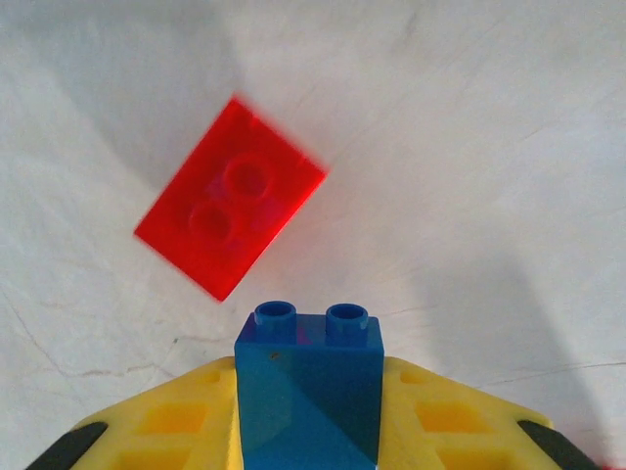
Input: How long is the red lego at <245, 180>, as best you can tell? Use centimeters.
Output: 4.6
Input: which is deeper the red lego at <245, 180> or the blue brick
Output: red lego
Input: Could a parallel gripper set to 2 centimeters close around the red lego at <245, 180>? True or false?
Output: False.
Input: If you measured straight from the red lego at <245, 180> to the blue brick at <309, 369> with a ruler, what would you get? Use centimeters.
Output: 5.1
